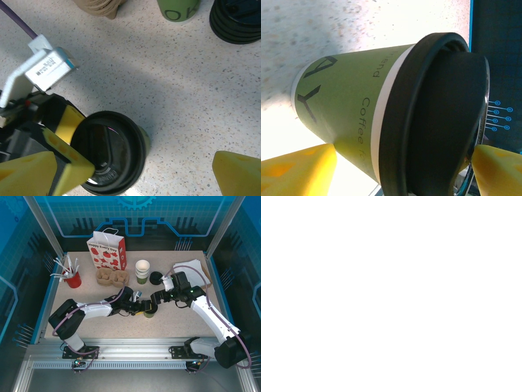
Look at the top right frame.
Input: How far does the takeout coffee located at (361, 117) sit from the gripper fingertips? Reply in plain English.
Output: It's 0.036 meters.
